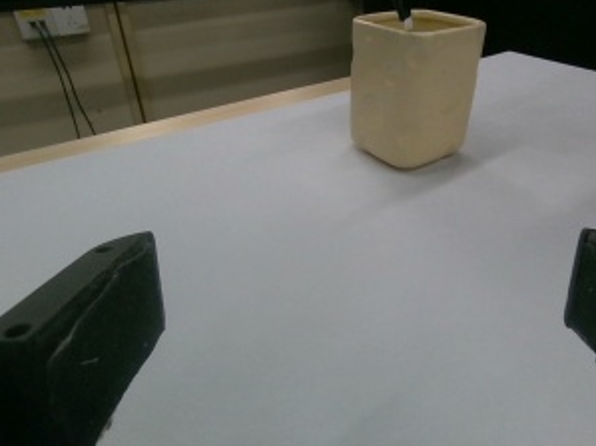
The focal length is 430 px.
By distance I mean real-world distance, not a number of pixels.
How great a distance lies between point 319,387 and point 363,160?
0.742 feet

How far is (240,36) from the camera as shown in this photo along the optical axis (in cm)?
157.3

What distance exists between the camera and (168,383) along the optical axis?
200mm

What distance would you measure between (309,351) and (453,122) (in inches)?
9.01

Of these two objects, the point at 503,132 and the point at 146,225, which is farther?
the point at 503,132

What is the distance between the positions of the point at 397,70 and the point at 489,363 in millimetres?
207

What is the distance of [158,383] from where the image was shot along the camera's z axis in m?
0.200

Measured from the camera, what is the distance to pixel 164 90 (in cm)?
150.8

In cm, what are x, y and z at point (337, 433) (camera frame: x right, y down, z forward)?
(1.6, 8.6, 17.6)

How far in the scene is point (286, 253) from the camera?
0.273 metres

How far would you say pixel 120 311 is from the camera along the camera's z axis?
7.5 cm

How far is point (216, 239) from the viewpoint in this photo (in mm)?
287

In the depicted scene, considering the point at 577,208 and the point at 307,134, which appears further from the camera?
the point at 307,134

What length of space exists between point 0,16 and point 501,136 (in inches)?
51.29

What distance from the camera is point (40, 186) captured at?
0.355 meters

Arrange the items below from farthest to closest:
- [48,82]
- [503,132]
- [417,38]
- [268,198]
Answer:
[48,82]
[503,132]
[268,198]
[417,38]

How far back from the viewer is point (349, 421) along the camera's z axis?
0.180 m

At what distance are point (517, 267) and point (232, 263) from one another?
0.172 metres

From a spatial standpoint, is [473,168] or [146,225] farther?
[473,168]

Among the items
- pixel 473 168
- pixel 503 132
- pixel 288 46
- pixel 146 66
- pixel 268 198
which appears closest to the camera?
pixel 268 198

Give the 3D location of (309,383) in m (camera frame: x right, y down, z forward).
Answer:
(0.006, 0.072, 0.196)

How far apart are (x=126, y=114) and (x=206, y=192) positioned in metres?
1.268

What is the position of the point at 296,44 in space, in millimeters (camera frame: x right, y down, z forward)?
(-6, -713, 1723)
